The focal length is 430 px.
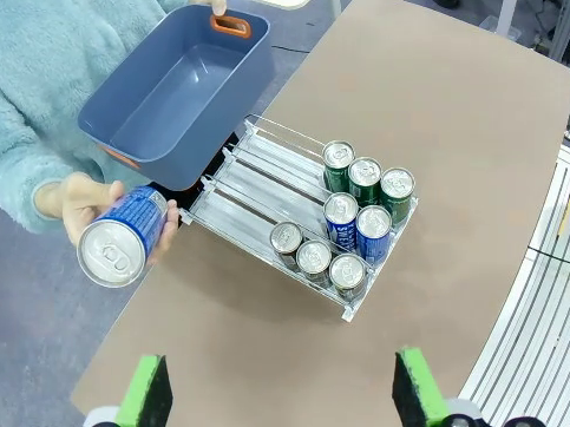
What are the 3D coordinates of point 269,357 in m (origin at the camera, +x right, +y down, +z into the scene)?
(-0.026, 0.244, 0.689)

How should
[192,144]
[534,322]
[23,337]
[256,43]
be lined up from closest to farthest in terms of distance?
1. [192,144]
2. [256,43]
3. [534,322]
4. [23,337]

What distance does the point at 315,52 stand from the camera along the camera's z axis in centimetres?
93.5

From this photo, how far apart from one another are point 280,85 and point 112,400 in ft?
5.72

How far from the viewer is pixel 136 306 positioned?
76.6 cm

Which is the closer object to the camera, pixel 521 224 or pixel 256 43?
pixel 256 43

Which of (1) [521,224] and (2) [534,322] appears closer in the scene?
(1) [521,224]

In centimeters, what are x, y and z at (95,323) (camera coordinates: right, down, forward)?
(-85.1, 48.9, 172.8)

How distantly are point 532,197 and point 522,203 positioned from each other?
2.7 cm

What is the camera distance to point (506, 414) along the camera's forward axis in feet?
2.24

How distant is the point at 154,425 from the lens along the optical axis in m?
0.12

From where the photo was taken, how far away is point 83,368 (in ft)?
5.40

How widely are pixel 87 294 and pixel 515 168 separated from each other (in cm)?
177.7

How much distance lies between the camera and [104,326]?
171.8 centimetres

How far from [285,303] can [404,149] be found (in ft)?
1.22

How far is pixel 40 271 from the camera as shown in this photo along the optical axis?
1.88m

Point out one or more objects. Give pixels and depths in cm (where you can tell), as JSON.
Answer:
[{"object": "tub", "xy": [169, 93], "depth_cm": 68.3}, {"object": "blue can", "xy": [123, 250]}]

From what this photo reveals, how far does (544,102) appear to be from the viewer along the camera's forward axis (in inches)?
30.95
